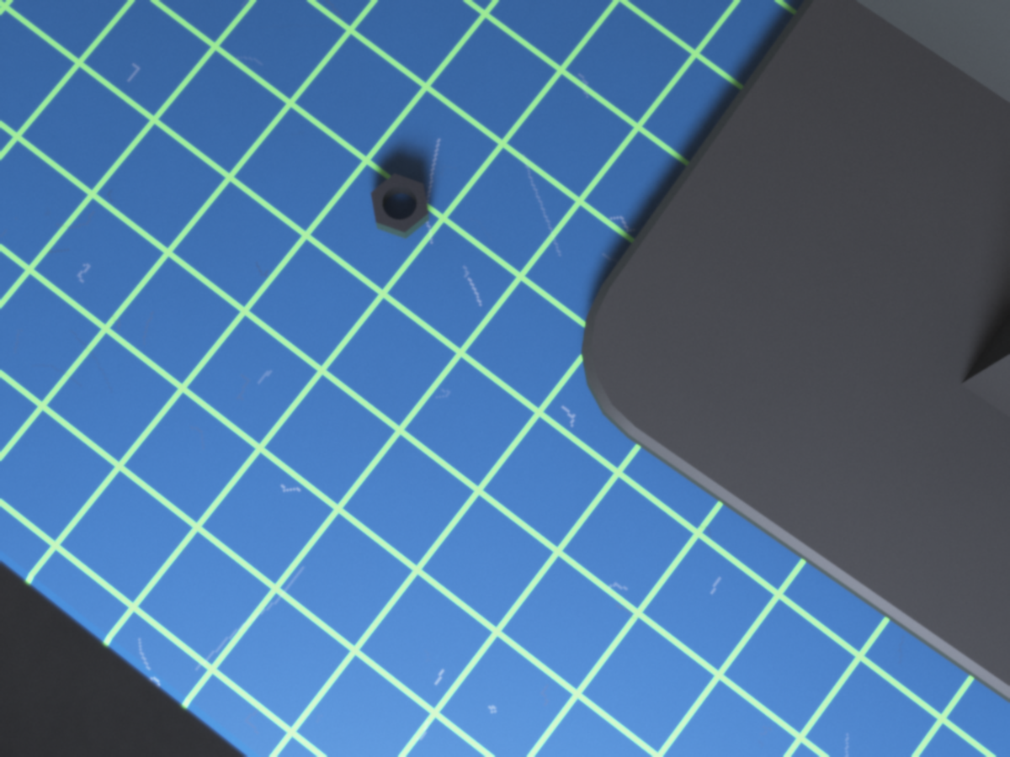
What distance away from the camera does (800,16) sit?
45.4 centimetres

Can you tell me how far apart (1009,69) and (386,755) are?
0.21 meters

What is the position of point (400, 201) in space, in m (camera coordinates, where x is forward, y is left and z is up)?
(0.455, 0.025, 0.043)

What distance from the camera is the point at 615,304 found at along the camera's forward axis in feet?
1.45

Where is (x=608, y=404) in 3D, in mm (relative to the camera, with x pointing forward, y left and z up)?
(438, -24, -6)

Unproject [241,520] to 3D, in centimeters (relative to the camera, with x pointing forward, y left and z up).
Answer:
(44.2, 6.2, -3.4)

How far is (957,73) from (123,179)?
0.20m

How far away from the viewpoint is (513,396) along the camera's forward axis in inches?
17.62

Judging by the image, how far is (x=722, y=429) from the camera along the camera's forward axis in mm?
437

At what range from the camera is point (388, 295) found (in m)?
0.45

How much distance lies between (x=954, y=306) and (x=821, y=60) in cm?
6.8

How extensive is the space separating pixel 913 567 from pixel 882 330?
2.20 inches

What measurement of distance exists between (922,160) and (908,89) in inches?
0.70

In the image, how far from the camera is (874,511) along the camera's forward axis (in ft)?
1.43

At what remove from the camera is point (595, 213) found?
1.492 ft

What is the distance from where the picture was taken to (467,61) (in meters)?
0.46

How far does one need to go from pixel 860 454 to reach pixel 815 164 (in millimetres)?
70

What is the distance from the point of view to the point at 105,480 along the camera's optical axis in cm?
44.3
